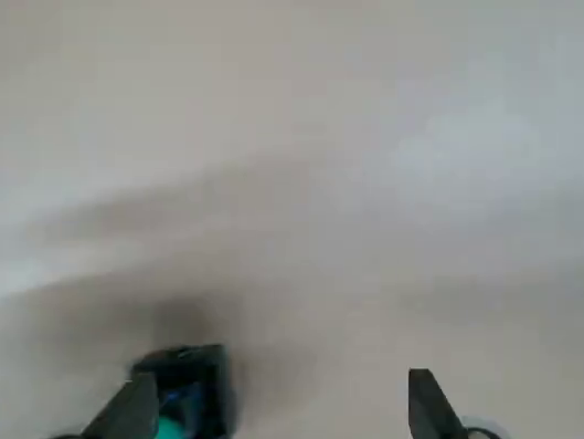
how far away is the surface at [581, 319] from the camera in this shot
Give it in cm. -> 35.3
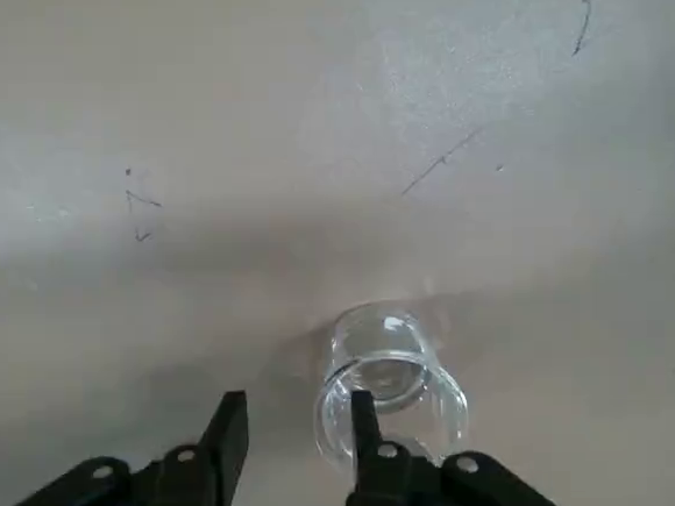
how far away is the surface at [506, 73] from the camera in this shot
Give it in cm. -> 18.1
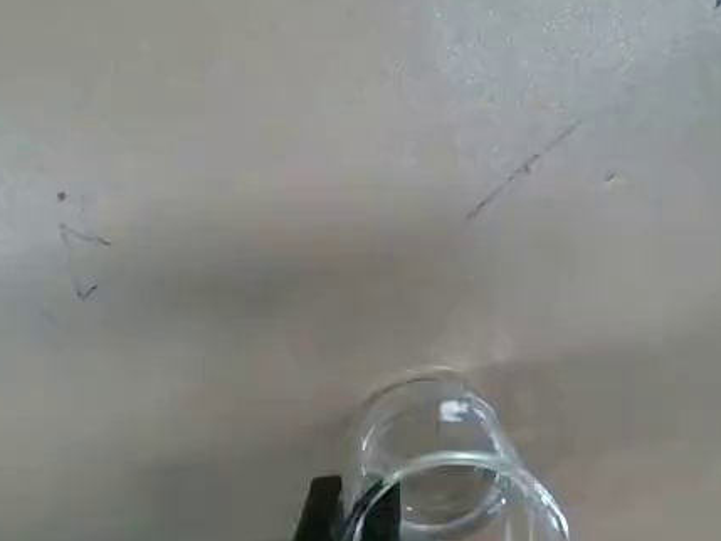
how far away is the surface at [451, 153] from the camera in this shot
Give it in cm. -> 18.1
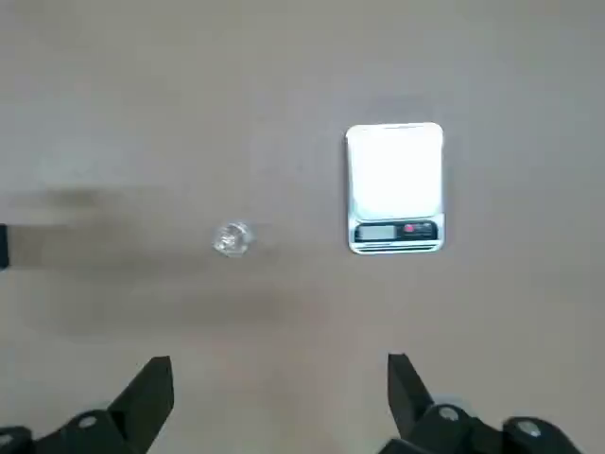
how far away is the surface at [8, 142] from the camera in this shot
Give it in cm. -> 60.2
